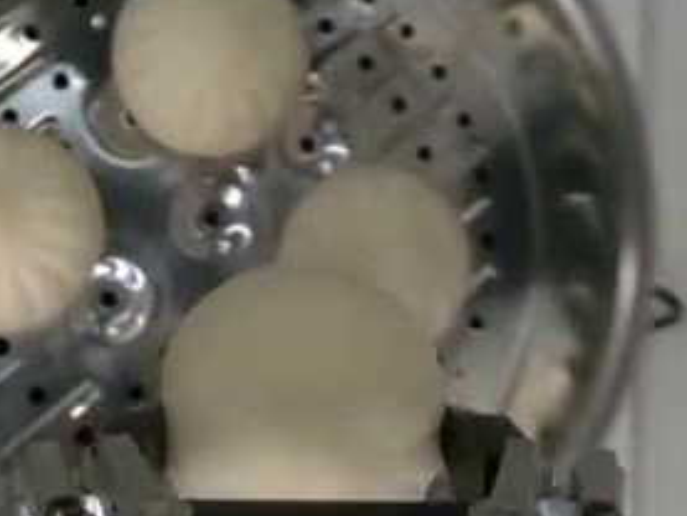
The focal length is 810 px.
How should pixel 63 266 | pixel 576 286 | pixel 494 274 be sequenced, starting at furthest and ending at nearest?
pixel 494 274 > pixel 576 286 > pixel 63 266

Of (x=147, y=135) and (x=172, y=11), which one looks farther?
(x=147, y=135)

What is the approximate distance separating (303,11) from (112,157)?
4.01 inches

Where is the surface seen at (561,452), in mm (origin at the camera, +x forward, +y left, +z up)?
(271, -69, -62)

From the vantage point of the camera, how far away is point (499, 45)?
328 mm

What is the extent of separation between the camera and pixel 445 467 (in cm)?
22.1

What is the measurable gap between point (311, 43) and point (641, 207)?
0.146 metres

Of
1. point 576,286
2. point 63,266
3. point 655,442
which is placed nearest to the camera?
point 63,266

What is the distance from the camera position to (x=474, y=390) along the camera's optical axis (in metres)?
0.333

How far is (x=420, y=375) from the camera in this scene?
0.228 m

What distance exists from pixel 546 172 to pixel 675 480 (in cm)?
28.7

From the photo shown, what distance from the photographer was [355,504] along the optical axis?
167 millimetres

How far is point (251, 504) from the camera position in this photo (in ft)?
0.541

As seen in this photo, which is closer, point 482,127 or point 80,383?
point 80,383

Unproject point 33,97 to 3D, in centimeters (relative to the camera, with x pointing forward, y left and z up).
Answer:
(31.0, 12.3, 6.3)

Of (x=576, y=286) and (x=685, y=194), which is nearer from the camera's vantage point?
(x=576, y=286)

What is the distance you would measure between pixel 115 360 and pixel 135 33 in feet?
0.407

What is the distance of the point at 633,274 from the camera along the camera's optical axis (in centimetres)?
28.2

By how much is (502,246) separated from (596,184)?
0.057 meters

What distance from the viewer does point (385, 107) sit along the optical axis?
344mm

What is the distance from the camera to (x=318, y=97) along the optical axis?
338 mm

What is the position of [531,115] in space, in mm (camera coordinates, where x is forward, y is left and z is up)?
(325, -73, 56)

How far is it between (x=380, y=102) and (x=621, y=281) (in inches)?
4.85
